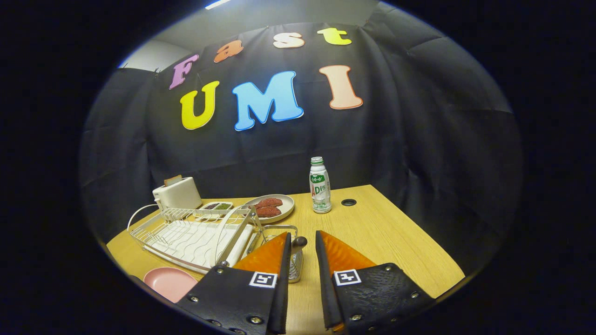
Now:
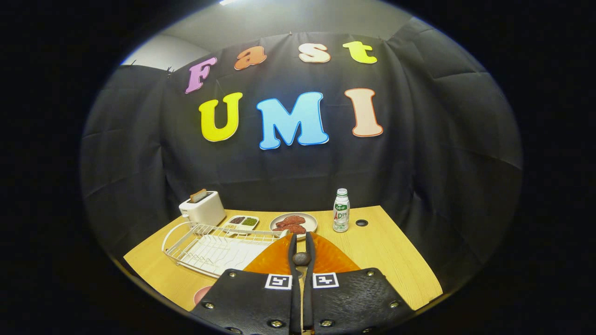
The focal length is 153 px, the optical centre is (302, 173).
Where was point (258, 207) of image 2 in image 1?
[235, 194]
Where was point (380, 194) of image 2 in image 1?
[369, 173]
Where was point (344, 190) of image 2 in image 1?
[319, 158]
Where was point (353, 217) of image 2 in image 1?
[338, 196]
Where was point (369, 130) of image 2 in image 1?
[347, 102]
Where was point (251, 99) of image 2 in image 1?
[227, 85]
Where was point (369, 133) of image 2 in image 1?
[347, 105]
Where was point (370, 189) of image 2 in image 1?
[356, 165]
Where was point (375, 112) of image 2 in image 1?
[352, 86]
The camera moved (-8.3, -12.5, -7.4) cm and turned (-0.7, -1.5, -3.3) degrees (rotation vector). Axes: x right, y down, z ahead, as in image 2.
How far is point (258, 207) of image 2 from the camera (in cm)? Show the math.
Match in image 1: (235, 194)
Lens distortion: too large to triangulate
Estimated depth ≈ 84.2 cm
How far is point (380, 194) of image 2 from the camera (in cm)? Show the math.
Match in image 1: (369, 173)
Lens distortion: too large to triangulate
Estimated depth ≈ 76.5 cm
